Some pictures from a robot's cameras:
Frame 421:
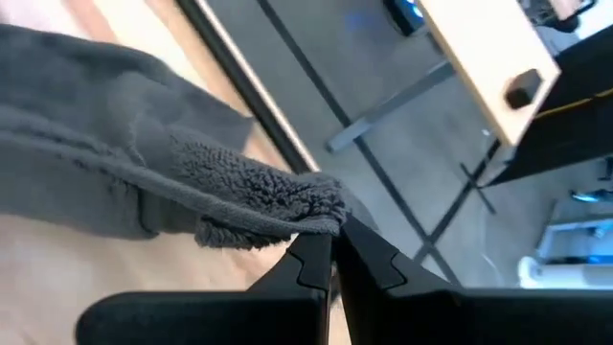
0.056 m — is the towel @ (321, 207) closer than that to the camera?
No
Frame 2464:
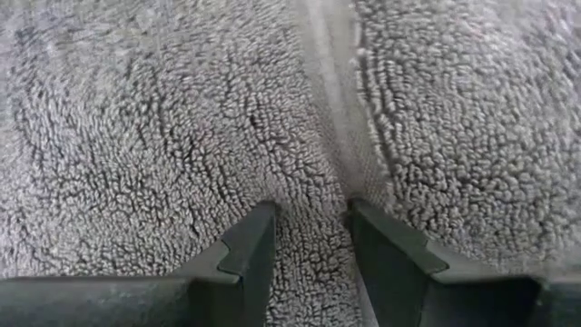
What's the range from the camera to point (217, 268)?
About 0.059 m
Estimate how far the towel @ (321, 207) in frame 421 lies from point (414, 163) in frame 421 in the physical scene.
About 1.884 m
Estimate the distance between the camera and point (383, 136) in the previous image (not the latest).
About 1.799 m
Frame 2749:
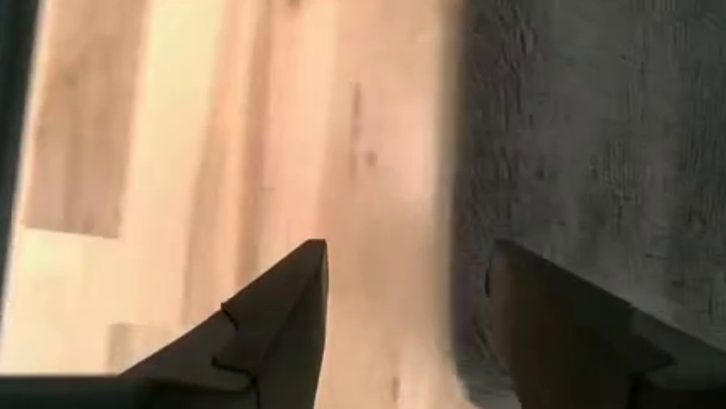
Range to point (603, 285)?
About 0.234 m
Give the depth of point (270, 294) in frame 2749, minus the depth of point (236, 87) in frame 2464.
-0.024 m
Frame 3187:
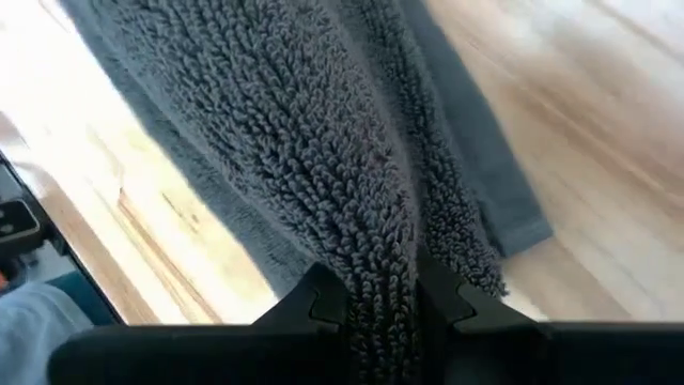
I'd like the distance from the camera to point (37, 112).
About 0.298 m
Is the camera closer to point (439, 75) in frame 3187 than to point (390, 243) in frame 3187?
No
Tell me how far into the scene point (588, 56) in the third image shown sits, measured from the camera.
About 0.231 m
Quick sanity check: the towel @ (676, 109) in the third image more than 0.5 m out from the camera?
No
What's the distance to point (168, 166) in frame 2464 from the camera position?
About 0.106 m
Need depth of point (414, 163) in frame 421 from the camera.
About 1.870 m
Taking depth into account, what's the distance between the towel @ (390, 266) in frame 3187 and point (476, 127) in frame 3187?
About 0.071 m
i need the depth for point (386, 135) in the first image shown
About 1.811 m
